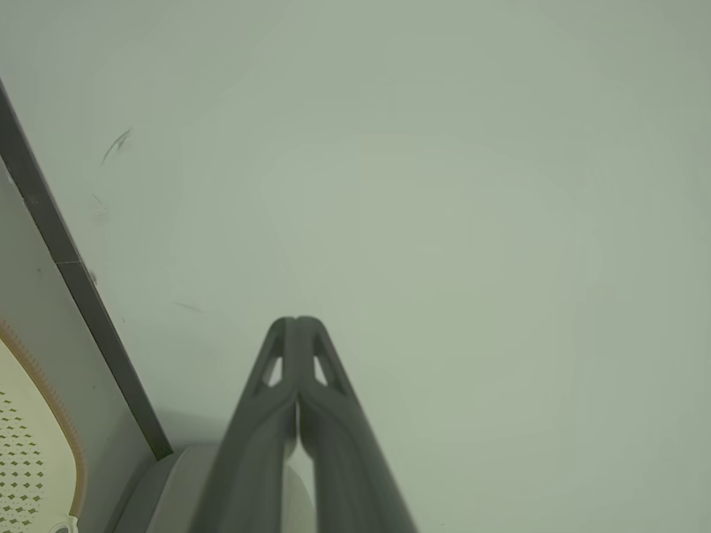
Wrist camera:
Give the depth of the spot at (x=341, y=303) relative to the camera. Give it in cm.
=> 53.5 cm.
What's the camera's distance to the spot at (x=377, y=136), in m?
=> 0.446 m.
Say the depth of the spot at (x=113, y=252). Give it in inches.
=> 20.7 in.
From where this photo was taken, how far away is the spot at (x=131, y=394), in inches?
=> 25.2 in.
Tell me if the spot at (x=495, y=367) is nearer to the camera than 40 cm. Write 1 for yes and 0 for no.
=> 0
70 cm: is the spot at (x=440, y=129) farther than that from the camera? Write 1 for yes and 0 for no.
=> 0
